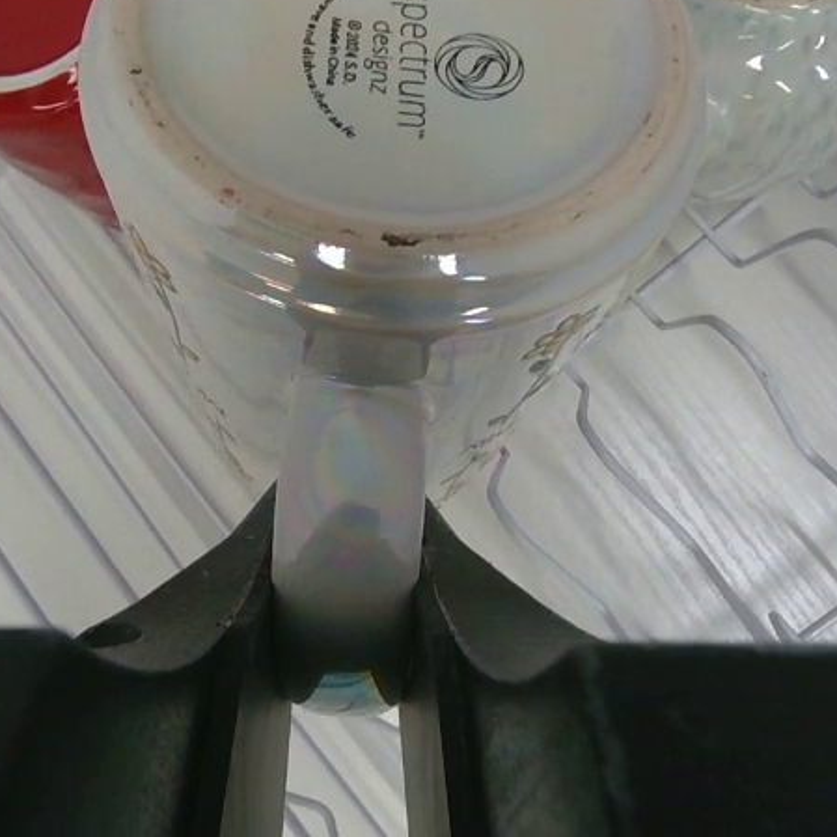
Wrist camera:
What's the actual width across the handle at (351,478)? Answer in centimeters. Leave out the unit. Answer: 1.9
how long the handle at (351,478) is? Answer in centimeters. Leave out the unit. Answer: 5.0
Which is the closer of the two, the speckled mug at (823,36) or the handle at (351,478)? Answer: handle
